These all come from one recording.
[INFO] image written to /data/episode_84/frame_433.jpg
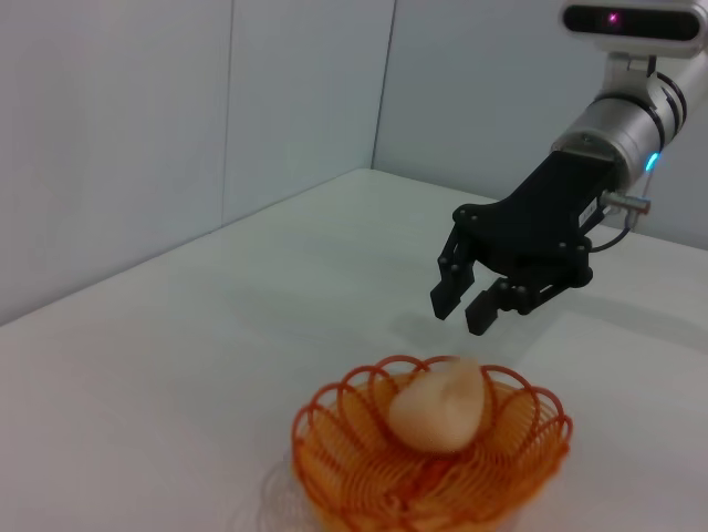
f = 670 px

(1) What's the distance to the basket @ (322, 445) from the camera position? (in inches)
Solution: 14.5
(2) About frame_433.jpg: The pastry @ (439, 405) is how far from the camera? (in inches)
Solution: 14.9
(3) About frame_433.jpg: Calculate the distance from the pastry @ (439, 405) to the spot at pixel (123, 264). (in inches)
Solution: 11.7
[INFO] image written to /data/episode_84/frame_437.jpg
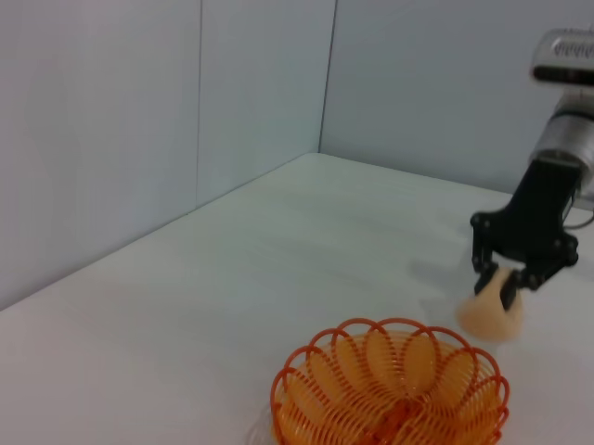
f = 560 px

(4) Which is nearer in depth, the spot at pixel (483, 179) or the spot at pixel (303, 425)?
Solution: spot at pixel (303, 425)
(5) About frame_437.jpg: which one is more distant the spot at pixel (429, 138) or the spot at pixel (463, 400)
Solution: spot at pixel (429, 138)
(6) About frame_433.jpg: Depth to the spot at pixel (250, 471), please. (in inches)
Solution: 14.0
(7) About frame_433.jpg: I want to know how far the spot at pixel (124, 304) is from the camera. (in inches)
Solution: 19.6
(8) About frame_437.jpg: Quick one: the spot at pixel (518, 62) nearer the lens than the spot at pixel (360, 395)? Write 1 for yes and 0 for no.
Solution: 0
